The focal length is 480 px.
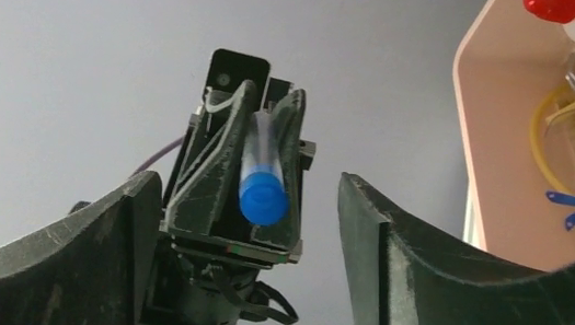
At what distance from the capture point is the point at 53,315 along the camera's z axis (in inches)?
2.89

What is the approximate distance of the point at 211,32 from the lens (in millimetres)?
691

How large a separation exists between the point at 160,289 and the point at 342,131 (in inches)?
18.49

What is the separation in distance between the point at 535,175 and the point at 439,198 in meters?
0.309

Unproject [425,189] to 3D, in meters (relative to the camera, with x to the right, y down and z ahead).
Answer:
(0.213, 0.041, 0.753)

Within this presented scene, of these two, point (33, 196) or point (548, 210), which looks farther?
point (33, 196)

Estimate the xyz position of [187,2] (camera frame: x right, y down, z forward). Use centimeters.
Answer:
(-14.8, -23.7, 68.2)

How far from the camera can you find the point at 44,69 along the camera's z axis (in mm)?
686

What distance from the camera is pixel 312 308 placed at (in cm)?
77.1

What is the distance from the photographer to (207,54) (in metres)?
0.696

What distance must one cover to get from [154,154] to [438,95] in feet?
1.445

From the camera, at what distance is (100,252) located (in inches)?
3.68

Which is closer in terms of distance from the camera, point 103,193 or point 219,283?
point 219,283

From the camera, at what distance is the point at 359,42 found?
708 mm

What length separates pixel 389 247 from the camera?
0.088 meters

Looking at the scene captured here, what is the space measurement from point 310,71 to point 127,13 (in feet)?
0.936

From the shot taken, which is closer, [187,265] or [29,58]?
[187,265]
